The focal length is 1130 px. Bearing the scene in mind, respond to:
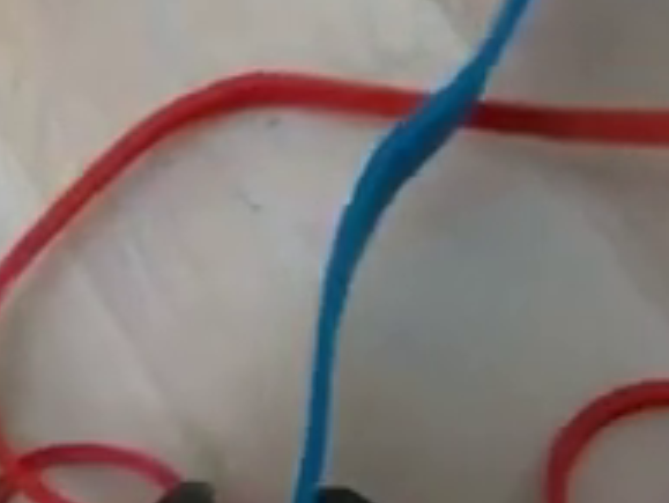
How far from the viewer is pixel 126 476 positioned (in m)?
0.112

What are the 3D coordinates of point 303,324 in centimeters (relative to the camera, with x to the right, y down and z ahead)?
(-0.4, 0.8, 11.5)

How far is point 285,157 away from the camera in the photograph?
4.68 inches

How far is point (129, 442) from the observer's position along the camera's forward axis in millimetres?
113

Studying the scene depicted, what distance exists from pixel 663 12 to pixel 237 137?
4.5 centimetres

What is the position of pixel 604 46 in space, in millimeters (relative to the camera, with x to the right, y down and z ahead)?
(27, -20, 121)

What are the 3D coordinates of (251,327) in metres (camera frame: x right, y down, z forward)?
(-0.009, 0.008, 0.115)

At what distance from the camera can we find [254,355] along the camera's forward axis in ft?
0.376

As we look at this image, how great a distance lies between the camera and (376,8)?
0.122 metres

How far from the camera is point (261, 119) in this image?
0.120 meters

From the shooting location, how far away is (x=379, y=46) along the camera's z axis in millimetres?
121

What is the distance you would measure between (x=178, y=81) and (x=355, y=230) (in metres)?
0.026

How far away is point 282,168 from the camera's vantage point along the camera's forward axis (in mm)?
119

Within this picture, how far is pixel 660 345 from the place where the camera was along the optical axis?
115 millimetres
